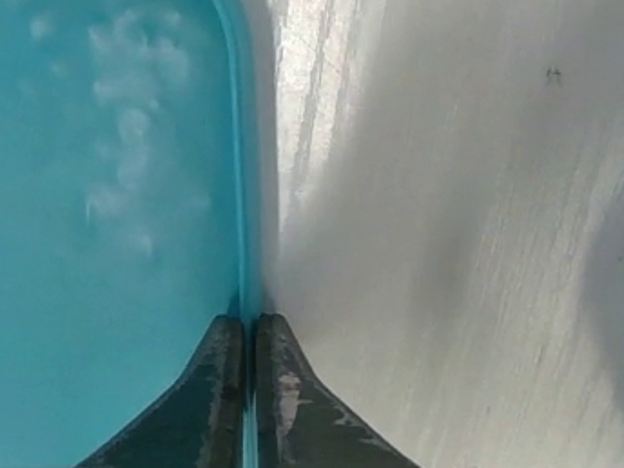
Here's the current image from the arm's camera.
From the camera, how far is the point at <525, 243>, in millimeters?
~134 mm
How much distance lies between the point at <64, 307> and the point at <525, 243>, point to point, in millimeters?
~90 mm
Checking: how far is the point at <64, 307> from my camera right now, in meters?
~0.157 m
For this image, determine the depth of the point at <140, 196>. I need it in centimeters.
~14.4 cm
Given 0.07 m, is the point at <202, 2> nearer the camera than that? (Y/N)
N
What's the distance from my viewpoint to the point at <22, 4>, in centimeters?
~13.4 cm
